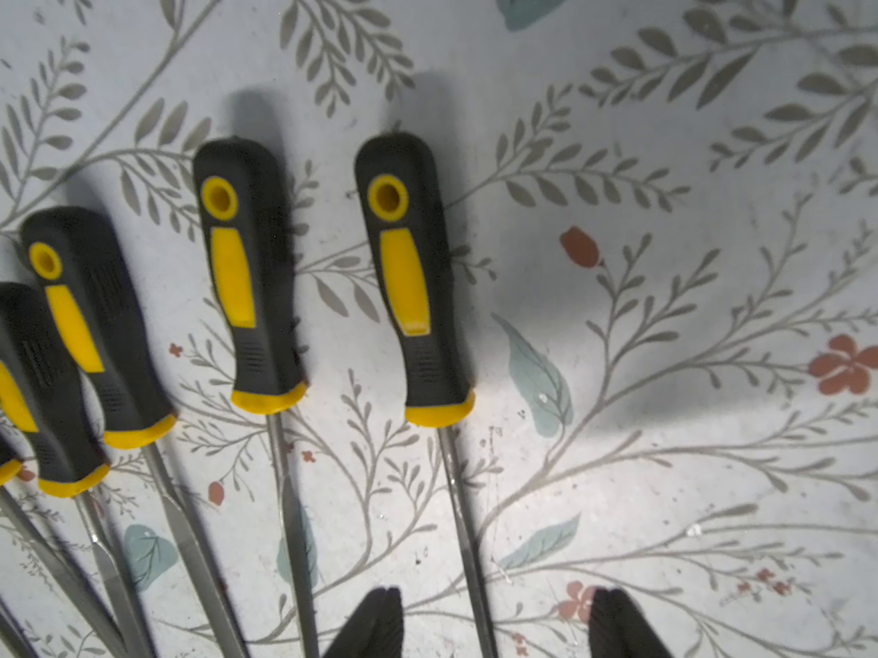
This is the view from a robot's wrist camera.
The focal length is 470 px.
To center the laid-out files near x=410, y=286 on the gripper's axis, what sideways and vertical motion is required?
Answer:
You'd go 2.1 centimetres left and 5.4 centimetres up.
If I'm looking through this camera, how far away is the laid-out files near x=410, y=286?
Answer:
About 10.1 centimetres from the camera.
